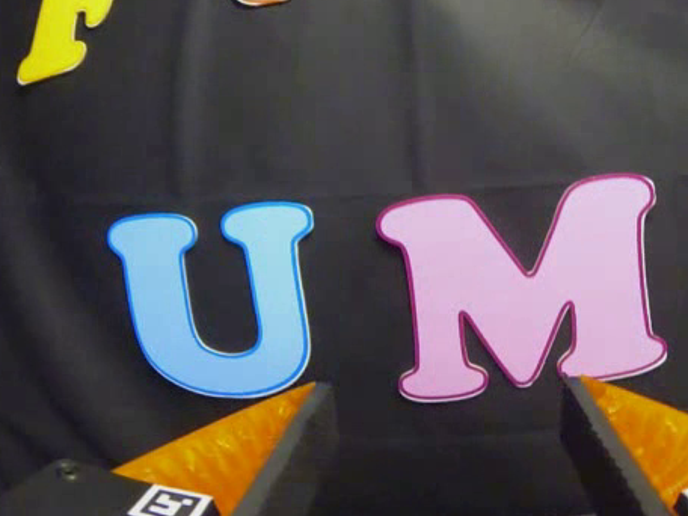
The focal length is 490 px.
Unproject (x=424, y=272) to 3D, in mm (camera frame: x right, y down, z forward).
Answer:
(95, 20, 575)

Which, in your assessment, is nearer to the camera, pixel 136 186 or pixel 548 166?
pixel 548 166

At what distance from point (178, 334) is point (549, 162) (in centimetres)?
56.7

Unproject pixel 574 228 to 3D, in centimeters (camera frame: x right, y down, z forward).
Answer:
(27.0, -3.3, 53.0)

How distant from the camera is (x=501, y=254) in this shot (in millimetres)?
552

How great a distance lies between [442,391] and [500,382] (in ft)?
0.233

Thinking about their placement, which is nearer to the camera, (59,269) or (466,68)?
(466,68)

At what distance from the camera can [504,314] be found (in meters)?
0.555

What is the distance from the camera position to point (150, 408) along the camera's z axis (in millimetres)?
692

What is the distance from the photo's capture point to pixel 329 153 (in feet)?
1.966

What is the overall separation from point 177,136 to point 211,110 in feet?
0.220

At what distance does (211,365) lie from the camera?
0.656m

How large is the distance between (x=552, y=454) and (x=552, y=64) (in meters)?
0.590

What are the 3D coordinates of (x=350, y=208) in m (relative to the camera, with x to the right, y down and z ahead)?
(0.008, -0.068, 0.596)

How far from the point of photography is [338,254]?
602 millimetres

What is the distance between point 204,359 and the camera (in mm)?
658

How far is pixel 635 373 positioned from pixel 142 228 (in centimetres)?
70.0

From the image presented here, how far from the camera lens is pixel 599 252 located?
20.62 inches

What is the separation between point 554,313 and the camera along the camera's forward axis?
0.541 meters

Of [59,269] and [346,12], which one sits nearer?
[346,12]

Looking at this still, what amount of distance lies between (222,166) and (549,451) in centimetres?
60.8
